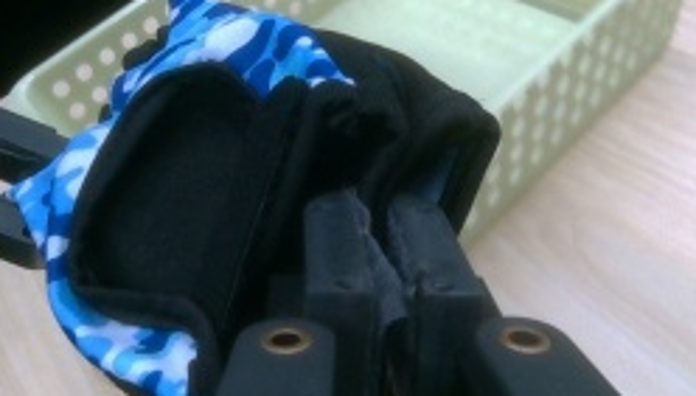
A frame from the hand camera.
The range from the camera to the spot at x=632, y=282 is 10.3 inches.
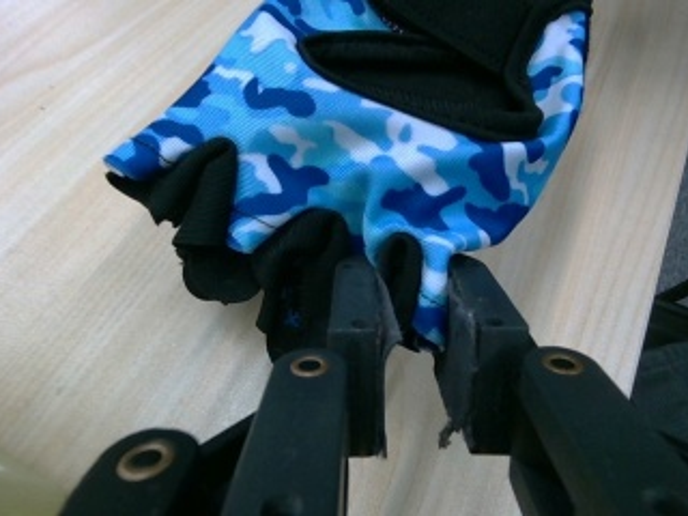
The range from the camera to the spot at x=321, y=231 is 3.7 inches.
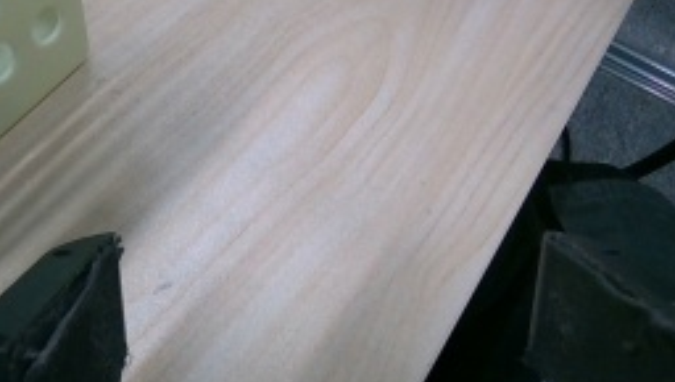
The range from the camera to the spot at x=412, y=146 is 6.3 inches.
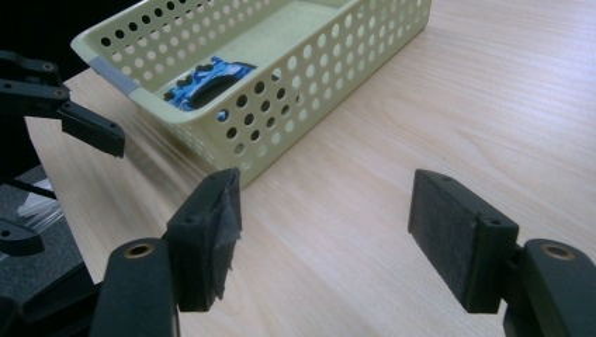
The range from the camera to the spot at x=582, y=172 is 7.5 inches.
